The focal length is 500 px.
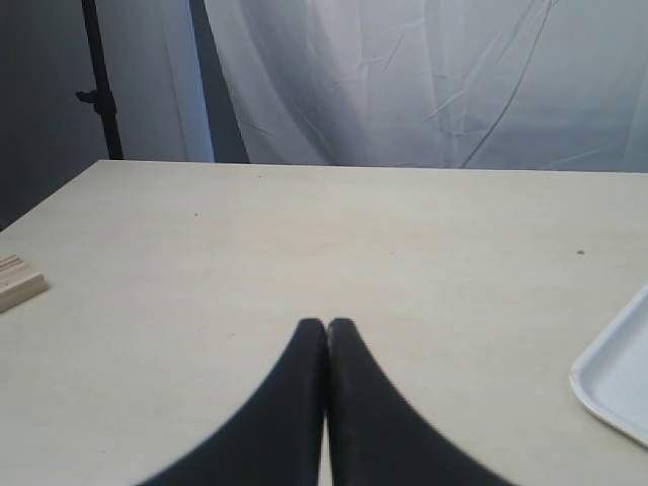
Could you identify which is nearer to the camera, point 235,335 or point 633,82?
point 235,335

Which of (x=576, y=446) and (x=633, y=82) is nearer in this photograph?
(x=576, y=446)

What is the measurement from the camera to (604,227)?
52.0cm

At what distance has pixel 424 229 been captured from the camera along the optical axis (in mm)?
522

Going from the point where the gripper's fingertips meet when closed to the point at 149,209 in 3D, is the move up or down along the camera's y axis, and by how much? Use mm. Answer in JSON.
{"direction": "up", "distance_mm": 45}

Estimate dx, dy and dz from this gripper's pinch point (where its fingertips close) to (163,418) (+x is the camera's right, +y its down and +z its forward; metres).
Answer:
(-0.103, 0.095, 0.200)

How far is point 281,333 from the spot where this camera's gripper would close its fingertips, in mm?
274

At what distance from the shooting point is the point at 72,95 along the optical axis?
81.9 centimetres

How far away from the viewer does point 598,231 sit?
1.688ft

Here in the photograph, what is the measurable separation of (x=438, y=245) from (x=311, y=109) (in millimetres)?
363

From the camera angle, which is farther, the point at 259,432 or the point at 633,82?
the point at 633,82

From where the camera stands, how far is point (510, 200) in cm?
57.6

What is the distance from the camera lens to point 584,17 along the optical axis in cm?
65.2

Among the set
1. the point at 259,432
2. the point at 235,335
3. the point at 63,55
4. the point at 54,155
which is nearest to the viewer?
the point at 259,432

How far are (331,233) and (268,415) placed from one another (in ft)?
1.452

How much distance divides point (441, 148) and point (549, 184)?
0.188 meters

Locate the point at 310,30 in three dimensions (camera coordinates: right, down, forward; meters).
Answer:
(-0.017, -0.268, 0.710)

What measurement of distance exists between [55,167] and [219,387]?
2.331 feet

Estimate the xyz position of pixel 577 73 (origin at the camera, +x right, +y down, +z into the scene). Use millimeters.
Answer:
(348, -200, 686)

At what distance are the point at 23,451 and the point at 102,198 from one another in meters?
0.352

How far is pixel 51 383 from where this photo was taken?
349 mm

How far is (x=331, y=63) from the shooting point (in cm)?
72.6

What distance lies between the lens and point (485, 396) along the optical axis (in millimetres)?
332

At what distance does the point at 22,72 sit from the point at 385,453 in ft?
3.064

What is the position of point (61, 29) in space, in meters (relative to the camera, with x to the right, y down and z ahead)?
(-0.399, -0.291, 0.770)

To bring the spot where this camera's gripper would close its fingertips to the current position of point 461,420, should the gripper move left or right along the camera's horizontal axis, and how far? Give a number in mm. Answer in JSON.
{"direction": "right", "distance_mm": 85}

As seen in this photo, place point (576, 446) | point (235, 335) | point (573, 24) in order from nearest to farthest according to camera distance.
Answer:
point (576, 446) → point (235, 335) → point (573, 24)
